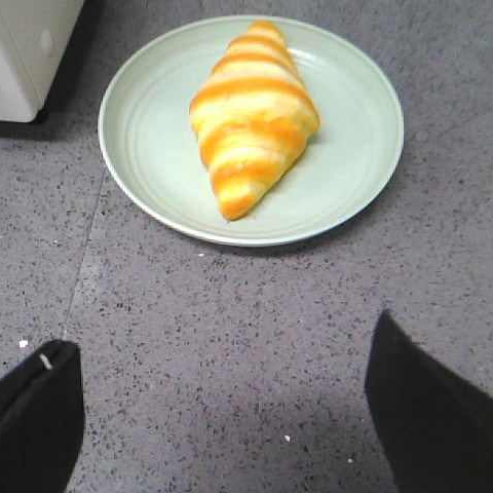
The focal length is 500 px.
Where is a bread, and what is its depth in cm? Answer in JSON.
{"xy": [253, 112], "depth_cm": 30.5}
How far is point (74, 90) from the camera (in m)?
0.38
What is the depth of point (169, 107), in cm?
36.5
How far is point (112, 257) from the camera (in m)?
0.31
